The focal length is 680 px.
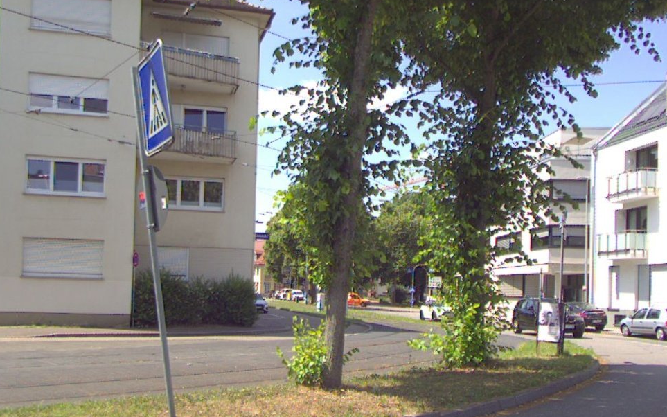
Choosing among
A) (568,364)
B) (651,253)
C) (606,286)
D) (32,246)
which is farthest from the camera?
(606,286)

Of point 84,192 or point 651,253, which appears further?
point 651,253

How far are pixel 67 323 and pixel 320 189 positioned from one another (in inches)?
718

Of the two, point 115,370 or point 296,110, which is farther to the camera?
point 115,370

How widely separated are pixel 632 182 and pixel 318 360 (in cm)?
3261

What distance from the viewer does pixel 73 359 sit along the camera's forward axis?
13.3 metres

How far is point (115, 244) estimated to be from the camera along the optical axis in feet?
84.4

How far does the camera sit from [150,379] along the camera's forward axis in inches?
425

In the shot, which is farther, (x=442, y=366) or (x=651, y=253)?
(x=651, y=253)

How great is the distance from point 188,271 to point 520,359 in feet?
62.3

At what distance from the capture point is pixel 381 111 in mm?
9349

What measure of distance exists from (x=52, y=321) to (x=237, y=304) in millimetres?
7731

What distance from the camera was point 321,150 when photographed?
8.96 m

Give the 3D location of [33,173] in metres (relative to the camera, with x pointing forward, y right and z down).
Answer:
(28.23, -12.73, -1.43)

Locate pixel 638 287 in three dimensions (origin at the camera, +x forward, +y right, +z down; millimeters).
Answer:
(37764, 16245, 4141)

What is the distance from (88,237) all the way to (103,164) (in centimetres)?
278

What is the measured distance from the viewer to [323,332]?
343 inches

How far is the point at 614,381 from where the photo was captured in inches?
454

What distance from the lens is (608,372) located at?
41.6ft

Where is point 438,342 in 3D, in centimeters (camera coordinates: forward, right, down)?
(1284, 196, 243)

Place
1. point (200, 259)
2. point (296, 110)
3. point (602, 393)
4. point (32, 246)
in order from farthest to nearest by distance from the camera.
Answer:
point (200, 259) > point (32, 246) > point (602, 393) > point (296, 110)

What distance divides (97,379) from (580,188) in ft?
142

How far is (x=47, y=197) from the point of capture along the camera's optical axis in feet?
82.5
